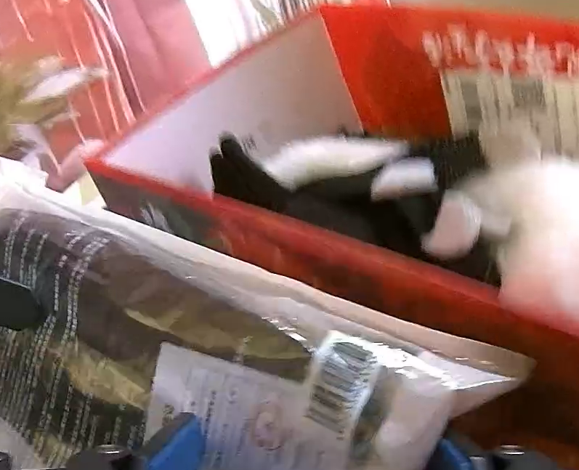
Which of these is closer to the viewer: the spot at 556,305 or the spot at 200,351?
the spot at 200,351
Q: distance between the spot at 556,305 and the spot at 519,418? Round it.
about 4 centimeters
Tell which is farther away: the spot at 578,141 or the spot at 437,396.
the spot at 578,141
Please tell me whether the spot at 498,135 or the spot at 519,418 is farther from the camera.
the spot at 498,135
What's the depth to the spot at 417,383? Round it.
about 11 centimeters
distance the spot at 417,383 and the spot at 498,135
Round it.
about 15 centimeters
